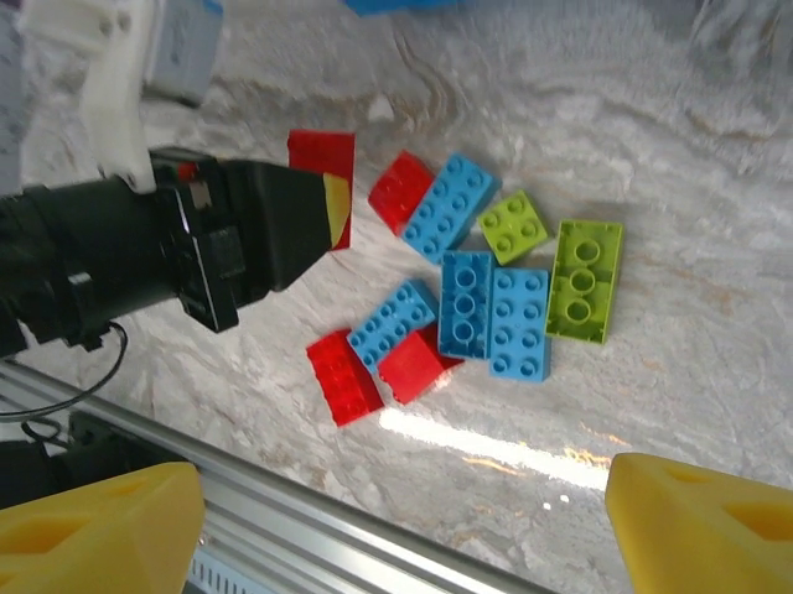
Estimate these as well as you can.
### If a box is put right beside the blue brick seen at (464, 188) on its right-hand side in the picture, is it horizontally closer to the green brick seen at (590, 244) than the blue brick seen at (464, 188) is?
yes

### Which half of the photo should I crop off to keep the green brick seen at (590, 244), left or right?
left

